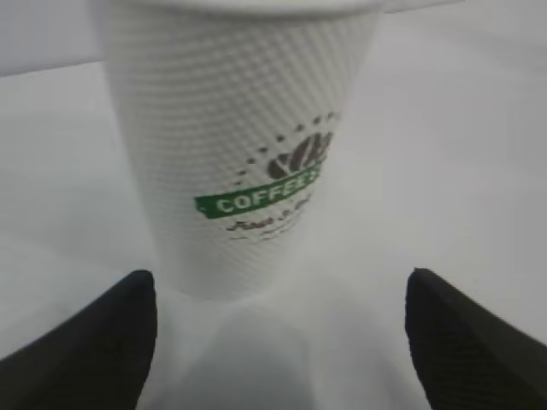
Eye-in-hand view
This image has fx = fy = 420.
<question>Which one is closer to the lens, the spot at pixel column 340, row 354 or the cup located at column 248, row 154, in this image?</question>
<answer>cup located at column 248, row 154</answer>
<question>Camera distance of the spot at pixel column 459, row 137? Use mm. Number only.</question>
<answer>282</answer>
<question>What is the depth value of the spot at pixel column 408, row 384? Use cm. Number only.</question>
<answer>14.6</answer>
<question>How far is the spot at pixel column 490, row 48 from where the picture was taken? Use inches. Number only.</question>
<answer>16.7</answer>
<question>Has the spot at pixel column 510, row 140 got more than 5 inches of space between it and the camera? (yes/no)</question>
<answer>yes</answer>
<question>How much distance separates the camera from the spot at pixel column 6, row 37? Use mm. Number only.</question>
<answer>281</answer>
